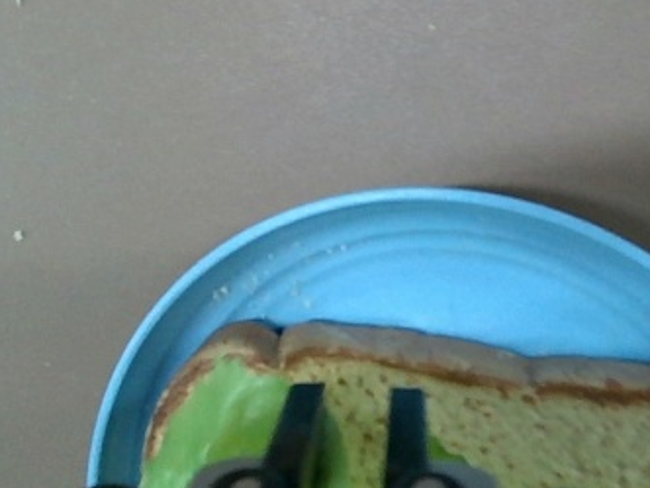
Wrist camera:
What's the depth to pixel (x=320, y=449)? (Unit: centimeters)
Roughly 17.0 centimeters.
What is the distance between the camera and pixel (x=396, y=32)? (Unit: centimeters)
Roughly 20.4 centimeters from the viewpoint.
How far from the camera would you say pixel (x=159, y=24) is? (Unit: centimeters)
Approximately 22.8 centimeters.
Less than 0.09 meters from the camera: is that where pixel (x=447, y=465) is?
No
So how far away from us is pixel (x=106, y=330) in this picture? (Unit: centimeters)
That's 25.5 centimeters.
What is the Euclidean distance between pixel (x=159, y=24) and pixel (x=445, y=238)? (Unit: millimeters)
109 millimeters or so.
